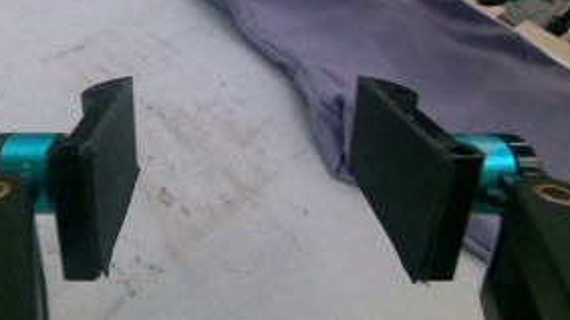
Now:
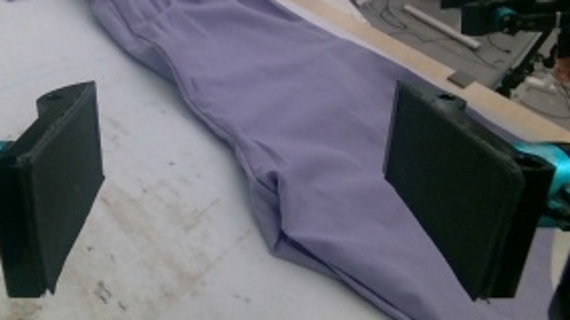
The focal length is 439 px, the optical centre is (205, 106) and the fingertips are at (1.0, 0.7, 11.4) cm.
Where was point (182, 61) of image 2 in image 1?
out of view
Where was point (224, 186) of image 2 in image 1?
[278, 106]
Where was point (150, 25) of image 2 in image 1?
out of view
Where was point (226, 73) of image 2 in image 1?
[282, 1]
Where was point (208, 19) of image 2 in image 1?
out of view
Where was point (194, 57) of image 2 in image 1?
out of view
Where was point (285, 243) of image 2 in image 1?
[342, 163]
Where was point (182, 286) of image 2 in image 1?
[241, 196]
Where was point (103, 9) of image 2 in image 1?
out of view
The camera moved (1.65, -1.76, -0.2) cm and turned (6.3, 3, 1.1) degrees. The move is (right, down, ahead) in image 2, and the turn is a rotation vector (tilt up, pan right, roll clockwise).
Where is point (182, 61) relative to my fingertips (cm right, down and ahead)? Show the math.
Same point in image 1: out of view, so can't triangulate
Estimated depth ≈ 30.6 cm
Right of the camera = (x − centre x) × depth ÷ focal length = (182 − 205) × 30.6 ÷ 439 = -1.6 cm
Down from the camera = (y − centre y) × depth ÷ focal length = (61 − 106) × 30.6 ÷ 439 = -3.1 cm
From the fingertips = (right, down, depth) − fingertips = (-1.6, -3.1, 30.6) − (1.0, 0.7, 11.4) = (-2.6, -3.8, 19.2) cm
Is that point where the fingertips would close? no
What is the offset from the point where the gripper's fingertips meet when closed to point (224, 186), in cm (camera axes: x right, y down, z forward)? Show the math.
Same point in image 1: (278, 106)
Lens distortion: small
With the camera's turn undone = (278, 106) rotated by (-6.3, -3, -1.1) degrees = (255, 153)
Disparity in y = 153 − 186 = -33 px
Pixels from centre = 153 − 106 = 47 px
Depth = (focal length × move down − pixels from centre × move ahead) ÷ disparity = (439 × (-1.76) − 47 × (-0.2)) ÷ (-33) = (-772.64 − (-9.4)) ÷ (-33) = -763.24 ÷ (-33) = 23.1 cm
Right of the camera = (x − centre x) × depth ÷ focal length = (224 − 205) × 23.1 ÷ 439 = 1.0 cm
Down from the camera = (y − centre y) × depth ÷ focal length = (186 − 106) × 23.1 ÷ 439 = 4.2 cm
From the fingertips = (right, down, depth) − fingertips = (1.0, 4.2, 23.1) − (1.0, 0.7, 11.4) = (0.0, 3.5, 11.7) cm
Is that point where the fingertips would close? no
